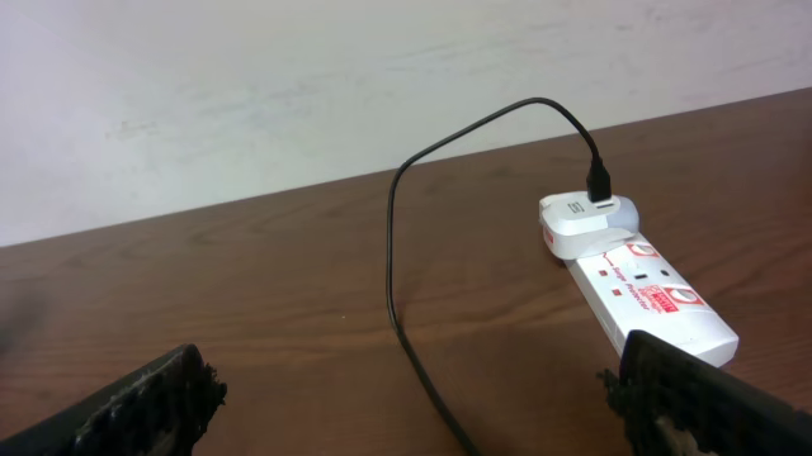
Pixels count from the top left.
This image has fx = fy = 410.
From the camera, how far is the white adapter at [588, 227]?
About 0.316 m.
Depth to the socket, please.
About 0.278 m.
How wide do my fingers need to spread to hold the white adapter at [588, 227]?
About 0.071 m.
